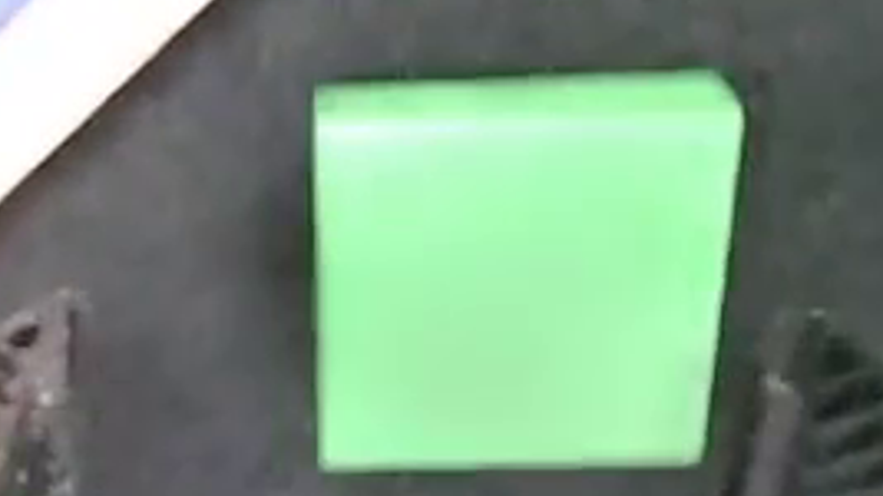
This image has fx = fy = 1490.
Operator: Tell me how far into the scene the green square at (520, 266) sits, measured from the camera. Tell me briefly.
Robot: The range from the camera to the green square at (520, 266) is 12.5 cm.
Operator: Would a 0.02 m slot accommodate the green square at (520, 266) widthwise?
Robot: no
